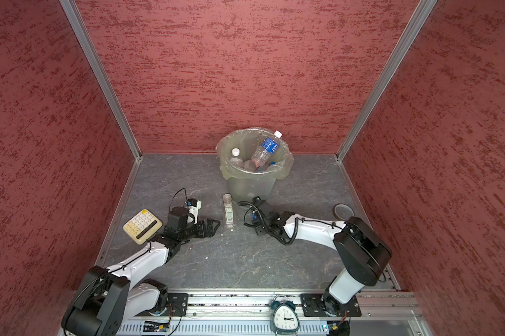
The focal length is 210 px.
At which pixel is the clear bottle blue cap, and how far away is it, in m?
(261, 169), 0.944 m
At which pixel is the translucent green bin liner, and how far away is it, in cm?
(244, 154), 103.0 cm
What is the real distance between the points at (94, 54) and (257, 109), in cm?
71.3
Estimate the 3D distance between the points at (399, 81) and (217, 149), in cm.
77.3
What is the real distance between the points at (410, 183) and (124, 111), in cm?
127.4
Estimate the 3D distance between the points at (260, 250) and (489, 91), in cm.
83.3
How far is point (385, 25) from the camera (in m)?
0.765
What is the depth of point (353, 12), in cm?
73.3
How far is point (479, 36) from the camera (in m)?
0.575
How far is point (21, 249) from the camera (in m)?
0.578
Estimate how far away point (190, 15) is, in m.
0.738
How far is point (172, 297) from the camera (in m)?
0.770
